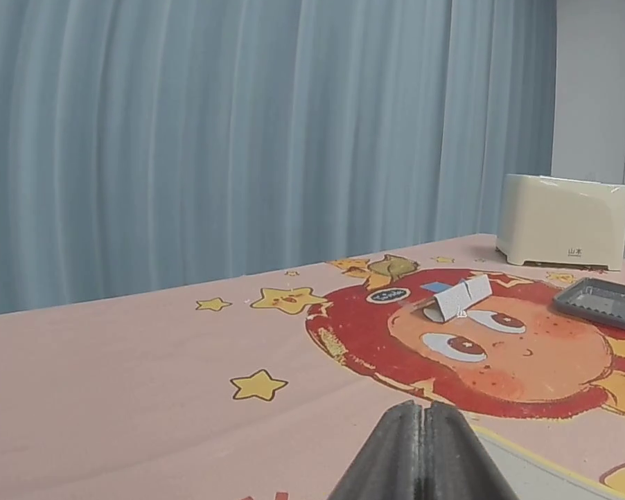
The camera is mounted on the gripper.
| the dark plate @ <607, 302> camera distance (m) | 0.35 |
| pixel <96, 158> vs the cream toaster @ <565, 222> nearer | cream toaster @ <565, 222> |
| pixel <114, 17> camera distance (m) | 0.73 |
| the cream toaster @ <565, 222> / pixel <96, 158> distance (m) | 0.98 |
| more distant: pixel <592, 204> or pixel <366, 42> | pixel <366, 42> |
